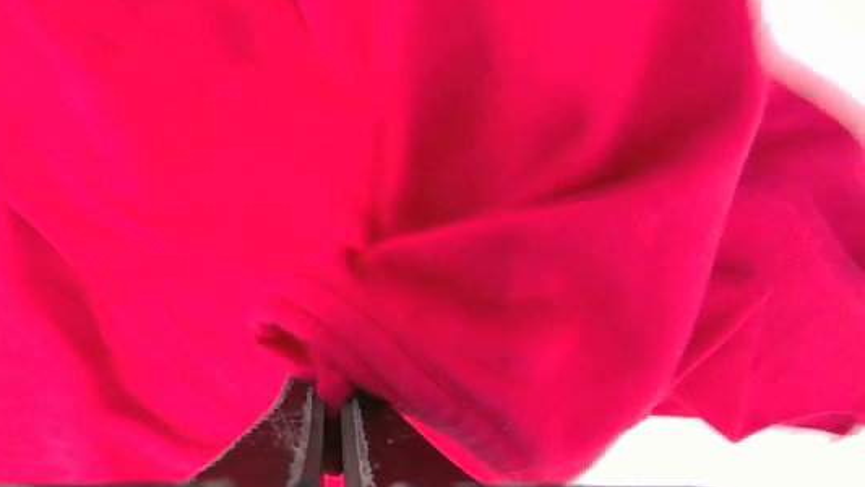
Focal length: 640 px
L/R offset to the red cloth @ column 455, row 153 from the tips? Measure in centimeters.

It comes to 2.9 cm right.

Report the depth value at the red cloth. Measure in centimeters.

Roughly 14.9 cm.

